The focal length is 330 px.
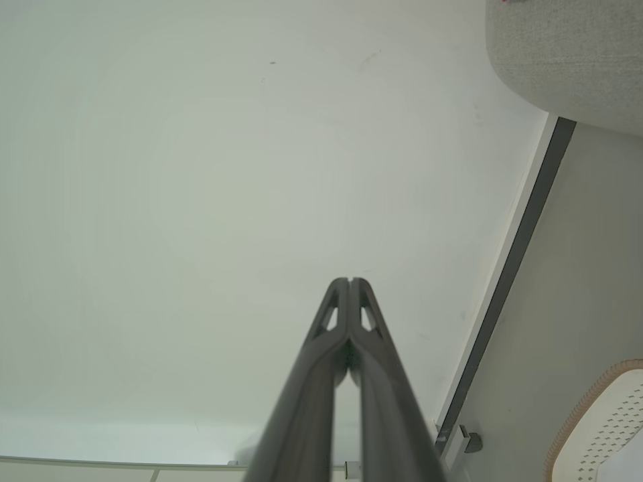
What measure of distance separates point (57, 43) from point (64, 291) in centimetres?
52.0

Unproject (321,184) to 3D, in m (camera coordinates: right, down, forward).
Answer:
(-0.001, -0.115, 0.682)

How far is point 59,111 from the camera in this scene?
628 mm

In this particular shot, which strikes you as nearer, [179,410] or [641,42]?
[641,42]

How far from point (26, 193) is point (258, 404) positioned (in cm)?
76.6

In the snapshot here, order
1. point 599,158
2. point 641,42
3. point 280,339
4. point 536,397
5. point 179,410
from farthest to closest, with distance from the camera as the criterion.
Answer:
point 179,410 → point 280,339 → point 536,397 → point 599,158 → point 641,42

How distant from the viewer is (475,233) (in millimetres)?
725

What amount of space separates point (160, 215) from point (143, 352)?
1.336 feet

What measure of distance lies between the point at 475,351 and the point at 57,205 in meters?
1.057

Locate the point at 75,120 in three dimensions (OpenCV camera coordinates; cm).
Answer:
(-44.3, -21.6, 63.6)

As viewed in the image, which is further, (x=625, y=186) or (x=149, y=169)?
(x=149, y=169)

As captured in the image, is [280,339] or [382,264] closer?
[382,264]

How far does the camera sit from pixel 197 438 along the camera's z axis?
3.462 ft

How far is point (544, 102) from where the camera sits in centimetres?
32.9

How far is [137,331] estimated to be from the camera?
85.4cm

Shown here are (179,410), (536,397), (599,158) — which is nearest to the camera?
(599,158)

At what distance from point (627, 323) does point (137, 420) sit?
1264 millimetres

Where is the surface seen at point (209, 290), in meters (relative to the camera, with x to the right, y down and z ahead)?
(-0.264, 0.117, 0.800)

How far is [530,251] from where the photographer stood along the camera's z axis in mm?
725

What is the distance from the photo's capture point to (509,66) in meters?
0.324

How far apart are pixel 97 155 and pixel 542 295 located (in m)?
0.950

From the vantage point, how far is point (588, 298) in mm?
546

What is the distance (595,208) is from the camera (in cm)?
54.9
